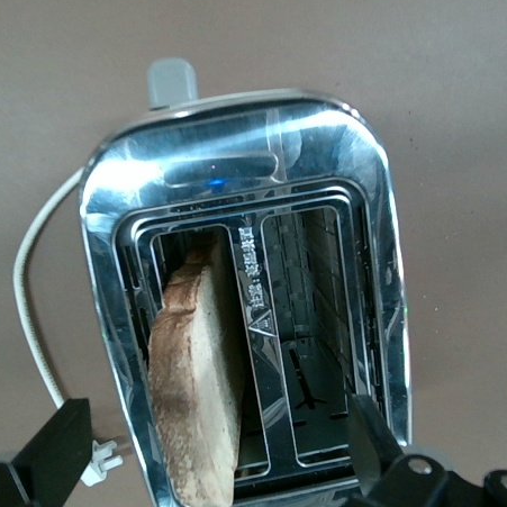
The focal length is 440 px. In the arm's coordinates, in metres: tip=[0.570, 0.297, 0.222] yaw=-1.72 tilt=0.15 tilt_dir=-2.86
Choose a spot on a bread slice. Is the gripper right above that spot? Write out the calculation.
Bread slice: at (197, 329)
Going straight down, the gripper lands at: (222, 345)
Error right in the image ≈ -0.010 m
Error up in the image ≈ 0.020 m
Image right, in the arm's axes = (cos(yaw), sin(yaw)) = (cos(-1.72), sin(-1.72)) = (-0.149, -0.989)
Image up, in the arm's axes = (-sin(yaw), cos(yaw)) = (0.989, -0.149)
Move = error right × image right + error up × image up = -0.010 × (-0.149, -0.989) + 0.020 × (0.989, -0.149) = (0.021, 0.007) m
Target = tip + move = (0.570, 0.297) + (0.021, 0.007) = (0.591, 0.304) m
Length of the move = √(0.021² + 0.007²) = 0.022 m
Lined up (within 0.02 m)? 0.022 ≥ 0.02, so no
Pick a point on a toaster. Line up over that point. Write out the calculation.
Toaster: at (280, 172)
Going straight down, the gripper lands at: (222, 345)
Error right in the image ≈ 0.030 m
Error up in the image ≈ 0.084 m
Image right, in the arm's axes = (cos(yaw), sin(yaw)) = (cos(-1.72), sin(-1.72)) = (-0.149, -0.989)
Image up, in the arm's axes = (-sin(yaw), cos(yaw)) = (0.989, -0.149)
Move = error right × image right + error up × image up = 0.030 × (-0.149, -0.989) + 0.084 × (0.989, -0.149) = (0.079, -0.042) m
Target = tip + move = (0.570, 0.297) + (0.079, -0.042) = (0.649, 0.255) m
Length of the move = √(0.079² + (-0.042)²) = 0.089 m
Already lined up (within 0.02 m)? 0.089 ≥ 0.02, so no
